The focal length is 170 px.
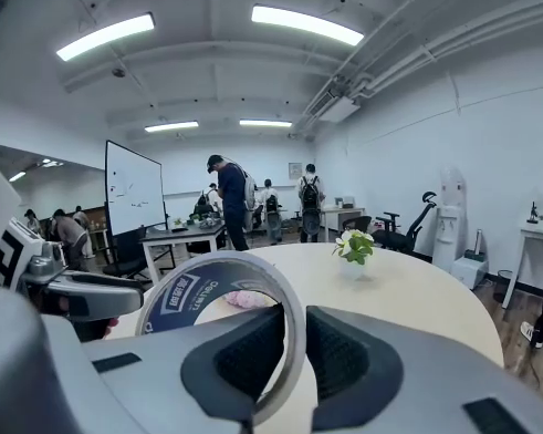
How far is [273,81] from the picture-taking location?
3.006 meters

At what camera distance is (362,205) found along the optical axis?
3390mm

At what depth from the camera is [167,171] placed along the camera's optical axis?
460.9cm

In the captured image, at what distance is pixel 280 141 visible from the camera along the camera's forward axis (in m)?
5.212

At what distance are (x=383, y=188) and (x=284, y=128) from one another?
348.0cm

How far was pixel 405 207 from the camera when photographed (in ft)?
7.494

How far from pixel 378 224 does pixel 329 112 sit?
2.643 m

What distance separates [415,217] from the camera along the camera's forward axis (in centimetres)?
209.3

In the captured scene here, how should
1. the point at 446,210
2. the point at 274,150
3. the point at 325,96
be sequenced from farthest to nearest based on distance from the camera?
the point at 274,150, the point at 325,96, the point at 446,210

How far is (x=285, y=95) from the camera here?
351.4 centimetres

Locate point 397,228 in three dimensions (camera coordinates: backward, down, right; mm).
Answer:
(-2460, 193, 2223)

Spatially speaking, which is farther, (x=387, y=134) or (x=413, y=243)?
(x=387, y=134)

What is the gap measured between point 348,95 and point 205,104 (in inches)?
129.12

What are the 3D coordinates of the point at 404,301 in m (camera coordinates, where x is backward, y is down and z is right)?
(-0.297, 0.204, 0.314)

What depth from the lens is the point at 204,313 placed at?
37.5cm

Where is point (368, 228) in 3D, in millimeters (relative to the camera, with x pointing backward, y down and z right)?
(-2763, 208, 1794)

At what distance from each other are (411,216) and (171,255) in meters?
3.965

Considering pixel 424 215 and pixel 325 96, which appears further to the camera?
pixel 325 96

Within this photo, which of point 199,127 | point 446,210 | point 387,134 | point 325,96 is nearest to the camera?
point 446,210

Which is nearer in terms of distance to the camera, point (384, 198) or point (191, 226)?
point (191, 226)

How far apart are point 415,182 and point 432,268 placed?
8.138ft

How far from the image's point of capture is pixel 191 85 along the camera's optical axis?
291.3 centimetres

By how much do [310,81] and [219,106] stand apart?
2217mm
